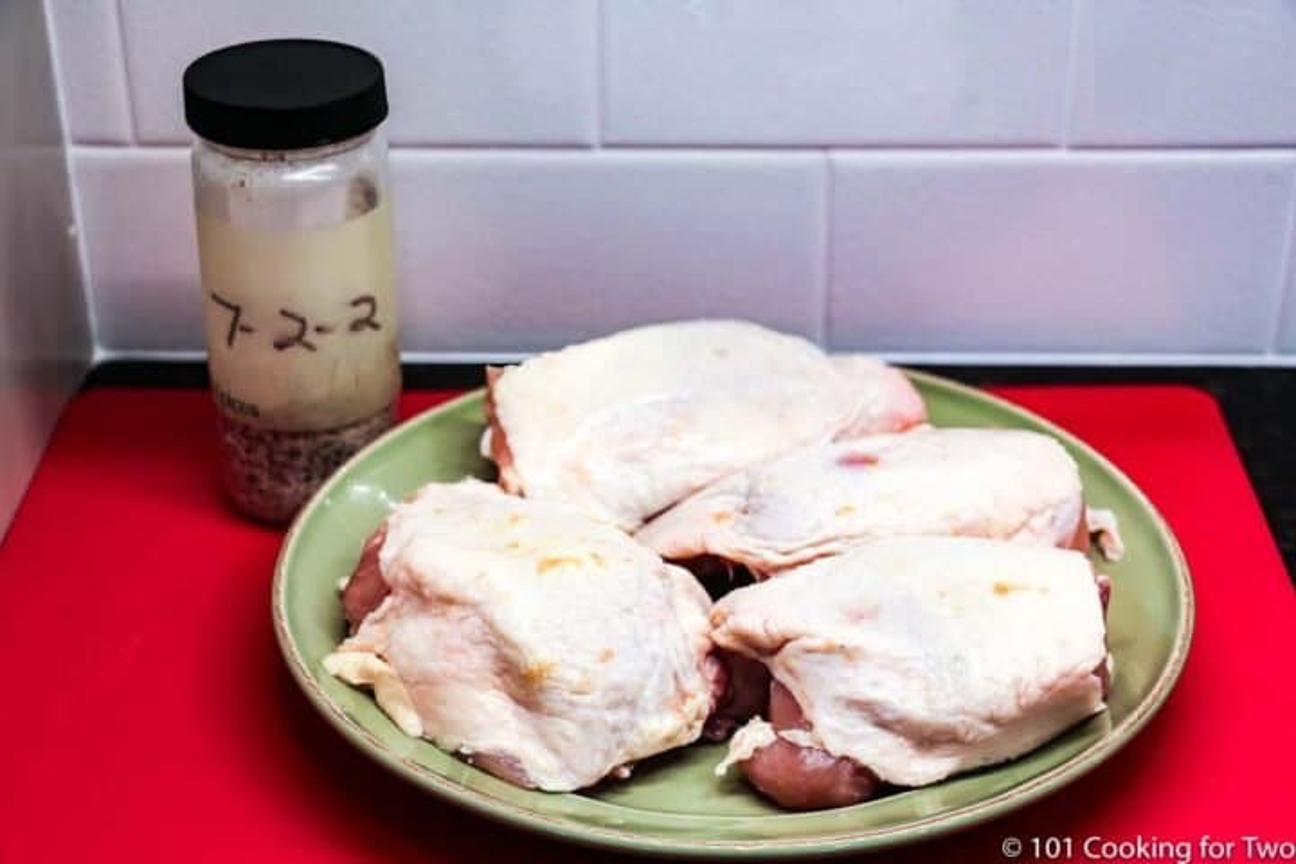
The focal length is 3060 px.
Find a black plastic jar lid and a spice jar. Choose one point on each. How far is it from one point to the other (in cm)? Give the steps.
Black plastic jar lid: pixel (285, 94), depth ~ 93.2 cm
Spice jar: pixel (292, 260), depth ~ 95.8 cm
Offset across the image ~ 4.9 cm
Depth offset = 95.8 - 93.2 = 2.6 cm
Distance = sqrt(offset across the image**2 + depth offset**2) = sqrt(4.9**2 + 2.6**2) = 5.5 cm
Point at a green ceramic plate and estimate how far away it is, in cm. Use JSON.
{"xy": [684, 778], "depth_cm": 88.8}
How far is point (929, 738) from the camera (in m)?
0.861
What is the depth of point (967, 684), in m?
0.855
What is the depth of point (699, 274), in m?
1.079
